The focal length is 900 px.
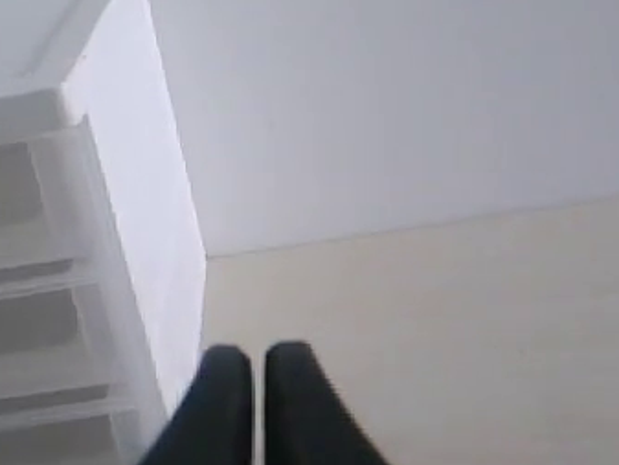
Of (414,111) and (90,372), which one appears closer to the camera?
(90,372)

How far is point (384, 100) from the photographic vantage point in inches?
25.32

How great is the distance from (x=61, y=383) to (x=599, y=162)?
0.42 metres

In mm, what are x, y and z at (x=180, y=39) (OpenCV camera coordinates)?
(-88, -133, 612)

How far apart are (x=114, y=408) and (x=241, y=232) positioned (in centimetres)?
25.5

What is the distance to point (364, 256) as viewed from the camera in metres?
0.68

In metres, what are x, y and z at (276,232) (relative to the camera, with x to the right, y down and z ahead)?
(-0.025, 0.000, 0.694)

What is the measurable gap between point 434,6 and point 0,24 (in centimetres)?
28.9

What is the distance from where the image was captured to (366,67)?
62.9 cm

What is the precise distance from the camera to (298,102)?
640mm

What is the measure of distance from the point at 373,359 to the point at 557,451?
126 mm

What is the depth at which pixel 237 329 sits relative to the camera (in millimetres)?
618

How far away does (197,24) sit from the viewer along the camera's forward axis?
608 mm

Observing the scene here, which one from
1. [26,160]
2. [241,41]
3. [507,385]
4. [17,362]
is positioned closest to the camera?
[26,160]

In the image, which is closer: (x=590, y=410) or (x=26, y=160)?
(x=26, y=160)

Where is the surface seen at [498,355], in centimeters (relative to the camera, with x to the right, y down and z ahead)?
(11.3, 7.3, 55.8)

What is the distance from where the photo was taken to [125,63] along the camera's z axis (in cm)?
48.7

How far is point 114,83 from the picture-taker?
0.45 m

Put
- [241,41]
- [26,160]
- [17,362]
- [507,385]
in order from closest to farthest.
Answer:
[26,160] < [17,362] < [507,385] < [241,41]

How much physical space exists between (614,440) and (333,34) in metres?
0.31

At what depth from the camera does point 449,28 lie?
2.030 feet

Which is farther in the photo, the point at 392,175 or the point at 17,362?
the point at 392,175

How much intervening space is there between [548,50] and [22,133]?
1.290 feet
